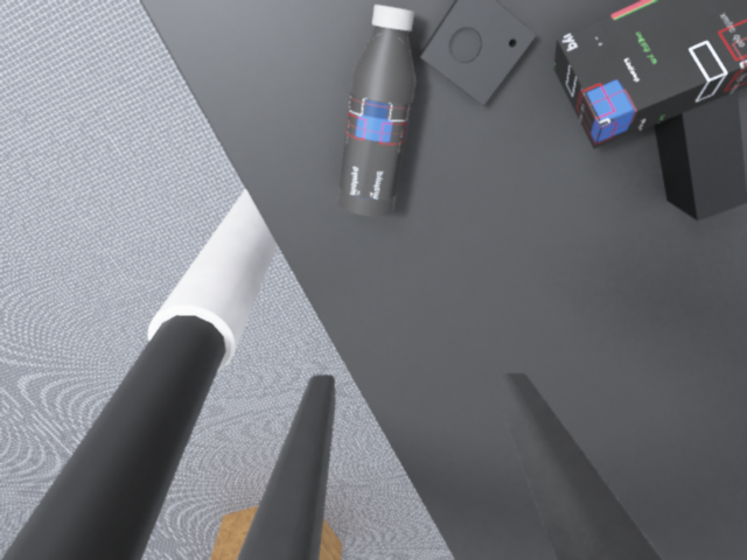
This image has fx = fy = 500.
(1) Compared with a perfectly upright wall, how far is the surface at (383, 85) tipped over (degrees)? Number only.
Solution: 88
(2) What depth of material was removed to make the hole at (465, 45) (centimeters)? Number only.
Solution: 0.4
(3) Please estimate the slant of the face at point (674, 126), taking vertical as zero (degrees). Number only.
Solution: 0
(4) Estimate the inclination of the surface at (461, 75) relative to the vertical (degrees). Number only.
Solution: 90
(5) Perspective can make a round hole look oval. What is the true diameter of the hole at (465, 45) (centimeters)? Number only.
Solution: 2.6
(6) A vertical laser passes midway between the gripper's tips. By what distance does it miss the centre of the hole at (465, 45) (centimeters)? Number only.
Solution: 8.1
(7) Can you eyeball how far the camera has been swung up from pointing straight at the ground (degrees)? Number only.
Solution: 29
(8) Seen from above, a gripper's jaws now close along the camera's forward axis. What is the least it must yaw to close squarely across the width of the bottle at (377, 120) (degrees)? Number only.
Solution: 82
